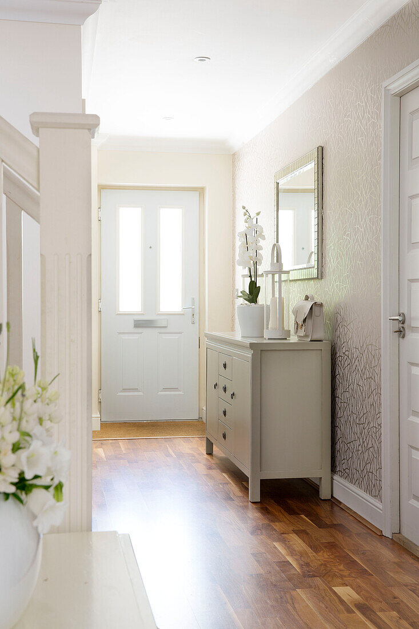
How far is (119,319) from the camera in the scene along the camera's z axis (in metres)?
5.71

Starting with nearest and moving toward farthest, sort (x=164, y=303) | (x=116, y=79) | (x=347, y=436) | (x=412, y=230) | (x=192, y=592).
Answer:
1. (x=192, y=592)
2. (x=412, y=230)
3. (x=347, y=436)
4. (x=116, y=79)
5. (x=164, y=303)

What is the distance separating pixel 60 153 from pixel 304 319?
253cm

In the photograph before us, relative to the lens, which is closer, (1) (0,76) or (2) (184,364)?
(1) (0,76)

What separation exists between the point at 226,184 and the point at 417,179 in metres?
3.30

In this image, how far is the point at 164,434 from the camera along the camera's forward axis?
5109mm

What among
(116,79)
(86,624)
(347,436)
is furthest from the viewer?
(116,79)

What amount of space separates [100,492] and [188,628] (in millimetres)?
1596

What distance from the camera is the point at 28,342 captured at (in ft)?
8.20

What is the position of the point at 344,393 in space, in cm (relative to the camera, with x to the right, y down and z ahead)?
(75, 44, 335)

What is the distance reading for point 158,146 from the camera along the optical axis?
18.3 feet

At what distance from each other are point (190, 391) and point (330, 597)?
3712 millimetres

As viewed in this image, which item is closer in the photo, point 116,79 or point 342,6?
point 342,6

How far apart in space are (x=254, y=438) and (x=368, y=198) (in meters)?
1.39

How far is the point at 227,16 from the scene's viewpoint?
309 centimetres

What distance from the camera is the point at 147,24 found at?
317 centimetres

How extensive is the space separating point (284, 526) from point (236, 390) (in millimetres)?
920

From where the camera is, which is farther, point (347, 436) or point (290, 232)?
point (290, 232)

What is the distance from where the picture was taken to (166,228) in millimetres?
5805

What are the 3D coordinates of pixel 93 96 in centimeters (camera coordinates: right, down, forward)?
(-82, -154, 431)

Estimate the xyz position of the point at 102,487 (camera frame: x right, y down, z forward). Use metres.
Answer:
(-0.63, 1.02, 3.58)

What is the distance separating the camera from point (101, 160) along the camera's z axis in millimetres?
5535

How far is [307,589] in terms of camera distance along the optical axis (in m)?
2.26
